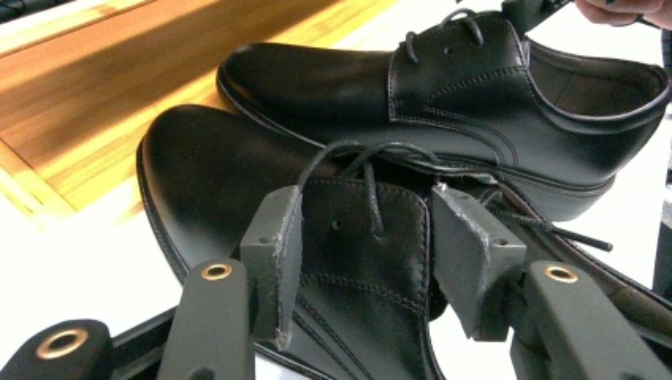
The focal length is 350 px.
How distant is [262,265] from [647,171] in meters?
0.343

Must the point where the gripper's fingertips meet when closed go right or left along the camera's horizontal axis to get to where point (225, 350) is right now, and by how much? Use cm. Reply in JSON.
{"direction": "left", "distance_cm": 2.6}

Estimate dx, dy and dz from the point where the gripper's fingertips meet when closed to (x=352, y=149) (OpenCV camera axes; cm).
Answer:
(-0.3, -2.4, 2.3)

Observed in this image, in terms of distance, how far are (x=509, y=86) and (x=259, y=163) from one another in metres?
0.134

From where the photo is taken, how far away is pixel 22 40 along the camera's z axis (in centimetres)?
30.0

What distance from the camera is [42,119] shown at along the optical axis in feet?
0.823

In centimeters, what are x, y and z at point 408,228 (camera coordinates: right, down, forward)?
(2.1, 1.1, 10.1)

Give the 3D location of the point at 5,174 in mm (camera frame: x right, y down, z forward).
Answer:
(-209, -10, 216)

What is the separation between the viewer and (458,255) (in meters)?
0.084

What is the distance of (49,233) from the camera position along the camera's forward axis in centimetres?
20.3

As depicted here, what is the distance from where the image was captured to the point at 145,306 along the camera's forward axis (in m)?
0.186

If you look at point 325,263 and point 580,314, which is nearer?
point 580,314

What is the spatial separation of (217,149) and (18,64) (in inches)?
9.47

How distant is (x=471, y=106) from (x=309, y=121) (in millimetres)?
96

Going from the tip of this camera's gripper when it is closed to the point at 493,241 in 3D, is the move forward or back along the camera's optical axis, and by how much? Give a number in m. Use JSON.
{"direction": "back", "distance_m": 0.039}

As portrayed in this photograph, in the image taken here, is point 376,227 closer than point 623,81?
Yes

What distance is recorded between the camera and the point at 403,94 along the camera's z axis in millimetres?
196

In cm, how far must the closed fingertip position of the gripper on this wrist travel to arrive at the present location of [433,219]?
2.2

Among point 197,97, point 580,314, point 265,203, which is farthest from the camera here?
point 197,97

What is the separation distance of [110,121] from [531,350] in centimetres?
29.3

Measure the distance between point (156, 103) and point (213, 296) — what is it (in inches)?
10.16

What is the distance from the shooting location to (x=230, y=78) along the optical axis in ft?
0.772

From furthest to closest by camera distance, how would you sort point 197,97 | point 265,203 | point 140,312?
1. point 197,97
2. point 140,312
3. point 265,203

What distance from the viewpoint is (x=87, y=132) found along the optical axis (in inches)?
9.76

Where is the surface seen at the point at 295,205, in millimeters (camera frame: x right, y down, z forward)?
(-11, 4, 94)

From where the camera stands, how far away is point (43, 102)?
0.261 metres

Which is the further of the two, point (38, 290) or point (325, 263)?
point (38, 290)
